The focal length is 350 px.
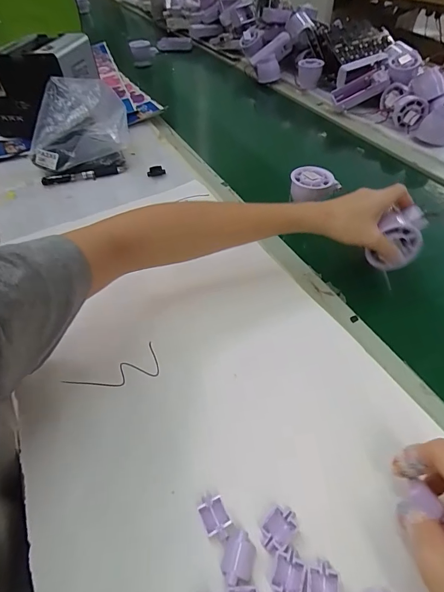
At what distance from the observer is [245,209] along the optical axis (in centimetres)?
35.5

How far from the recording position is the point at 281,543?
0.235 metres

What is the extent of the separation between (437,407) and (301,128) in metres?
0.884

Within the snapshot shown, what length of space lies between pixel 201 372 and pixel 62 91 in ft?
1.664

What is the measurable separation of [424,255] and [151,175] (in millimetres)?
432

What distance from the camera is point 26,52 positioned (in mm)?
616

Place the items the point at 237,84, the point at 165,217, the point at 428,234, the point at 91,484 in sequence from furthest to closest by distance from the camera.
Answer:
the point at 237,84 → the point at 428,234 → the point at 165,217 → the point at 91,484

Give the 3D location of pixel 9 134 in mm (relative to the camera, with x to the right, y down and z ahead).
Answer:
(-422, -320, 700)

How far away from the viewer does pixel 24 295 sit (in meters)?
0.237

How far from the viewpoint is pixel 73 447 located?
0.995 feet

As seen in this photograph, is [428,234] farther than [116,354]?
Yes

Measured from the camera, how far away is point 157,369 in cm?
33.6

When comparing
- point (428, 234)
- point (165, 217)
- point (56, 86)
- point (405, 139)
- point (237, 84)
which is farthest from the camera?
point (237, 84)

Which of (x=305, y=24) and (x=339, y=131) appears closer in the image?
(x=339, y=131)

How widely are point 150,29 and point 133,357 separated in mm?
1721

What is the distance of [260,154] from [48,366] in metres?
0.950

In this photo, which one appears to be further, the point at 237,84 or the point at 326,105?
the point at 237,84

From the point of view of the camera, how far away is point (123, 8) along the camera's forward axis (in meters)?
1.814

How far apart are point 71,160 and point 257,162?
674 mm

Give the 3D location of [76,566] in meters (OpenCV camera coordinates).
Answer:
(-0.106, 0.197, 0.258)

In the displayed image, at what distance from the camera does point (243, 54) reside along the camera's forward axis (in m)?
1.004

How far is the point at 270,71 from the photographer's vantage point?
88.1cm

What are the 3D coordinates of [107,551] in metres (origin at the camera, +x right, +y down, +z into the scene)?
(-0.086, 0.194, 0.267)
